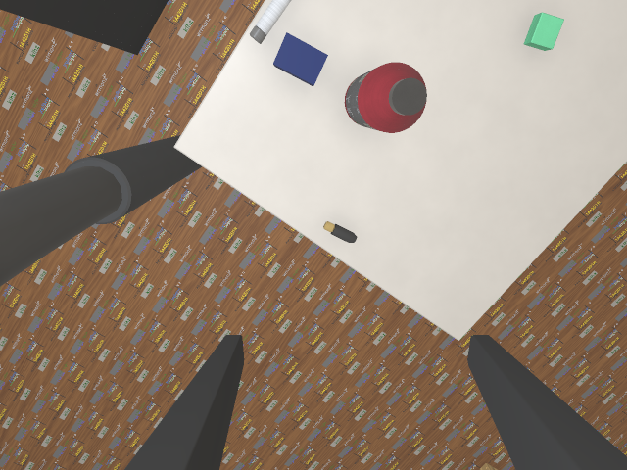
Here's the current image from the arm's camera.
| true distance the point at [206, 22] to the bottle at [382, 98] | 93.4 cm. |
| the bottle at [382, 98] vs the block at [300, 60] closest | The bottle. |
| depth at the point at [165, 345] | 139.4 cm. |
| farther from lens, the point at [206, 22] or the plug at [340, 232] | The point at [206, 22]. |
